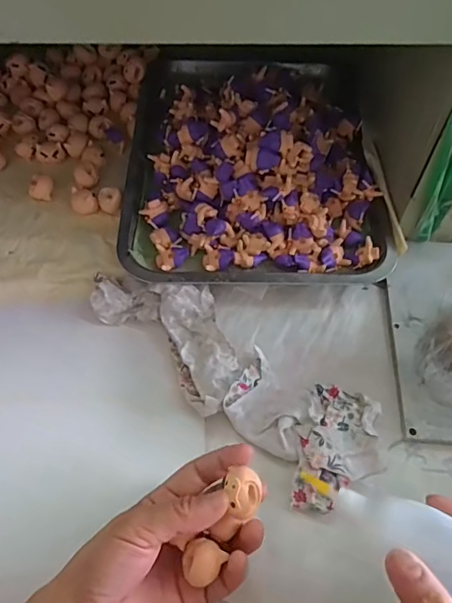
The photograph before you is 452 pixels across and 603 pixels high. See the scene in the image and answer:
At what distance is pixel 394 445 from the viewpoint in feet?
1.268

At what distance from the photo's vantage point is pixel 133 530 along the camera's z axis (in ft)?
0.917

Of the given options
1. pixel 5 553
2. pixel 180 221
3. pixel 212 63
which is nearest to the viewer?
pixel 5 553

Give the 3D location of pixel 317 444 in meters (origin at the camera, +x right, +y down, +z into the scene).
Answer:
(0.070, 0.110, 0.367)

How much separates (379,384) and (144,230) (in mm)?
260

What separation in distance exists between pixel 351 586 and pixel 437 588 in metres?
0.114

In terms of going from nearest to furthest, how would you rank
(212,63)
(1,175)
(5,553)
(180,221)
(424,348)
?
(5,553)
(424,348)
(180,221)
(1,175)
(212,63)

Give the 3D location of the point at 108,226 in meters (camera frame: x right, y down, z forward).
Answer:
(-0.119, -0.076, 0.486)

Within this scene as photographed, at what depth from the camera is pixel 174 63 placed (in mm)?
606

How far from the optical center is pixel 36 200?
0.497 meters

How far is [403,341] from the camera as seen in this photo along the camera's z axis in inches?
16.70

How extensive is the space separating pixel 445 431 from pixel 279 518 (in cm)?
15.0

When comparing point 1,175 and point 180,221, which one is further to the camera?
point 1,175

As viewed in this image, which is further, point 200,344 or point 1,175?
point 1,175

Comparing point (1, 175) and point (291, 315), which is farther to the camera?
point (1, 175)

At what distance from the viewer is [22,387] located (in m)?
0.411

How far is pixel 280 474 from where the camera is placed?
0.370 m

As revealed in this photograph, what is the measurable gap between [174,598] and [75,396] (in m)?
0.180

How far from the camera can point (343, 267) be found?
0.459m

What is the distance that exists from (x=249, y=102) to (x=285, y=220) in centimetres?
12.8

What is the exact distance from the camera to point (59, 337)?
42.8 centimetres

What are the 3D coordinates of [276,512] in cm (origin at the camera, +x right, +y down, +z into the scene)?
(3.8, 15.8, 35.8)

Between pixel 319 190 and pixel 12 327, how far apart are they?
0.316 m
